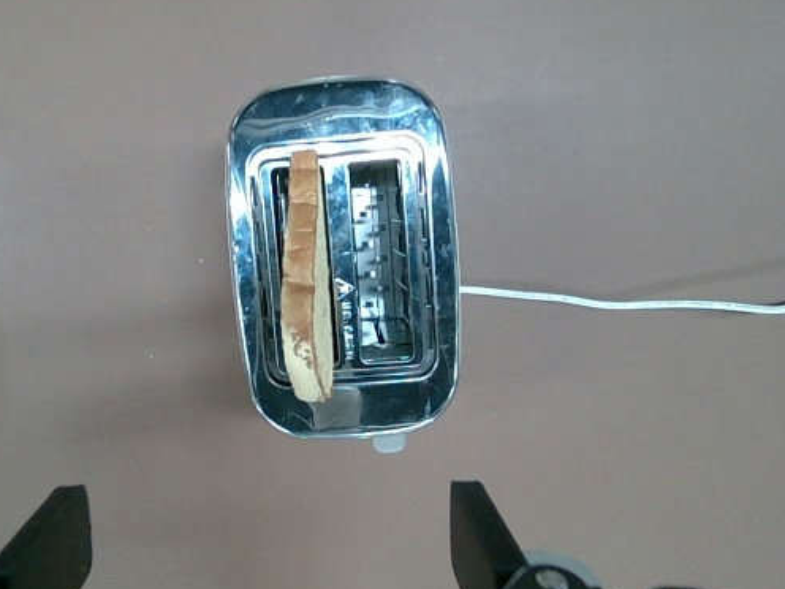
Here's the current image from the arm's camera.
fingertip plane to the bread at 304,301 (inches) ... 6.9
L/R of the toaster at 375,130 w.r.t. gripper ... right
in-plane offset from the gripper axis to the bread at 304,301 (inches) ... right 0.4 / up 0.9
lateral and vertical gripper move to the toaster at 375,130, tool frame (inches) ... right 2.2 / up 4.9
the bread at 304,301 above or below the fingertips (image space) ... above
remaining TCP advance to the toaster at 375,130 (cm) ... 25.5
